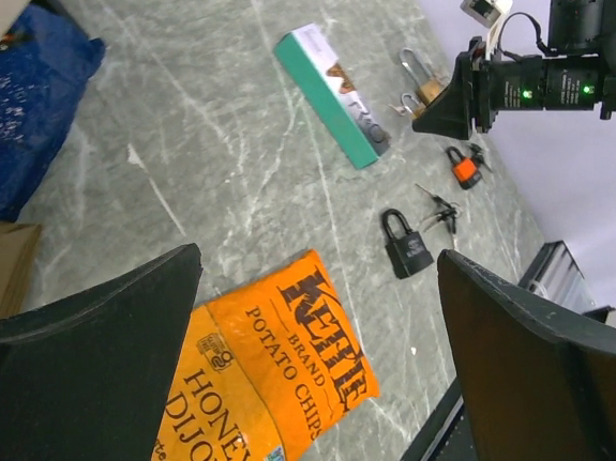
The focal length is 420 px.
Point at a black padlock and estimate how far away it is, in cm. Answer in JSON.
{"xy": [408, 255], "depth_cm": 52.6}
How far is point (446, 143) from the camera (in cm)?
69.0
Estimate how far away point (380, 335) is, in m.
0.494
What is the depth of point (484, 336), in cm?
10.0
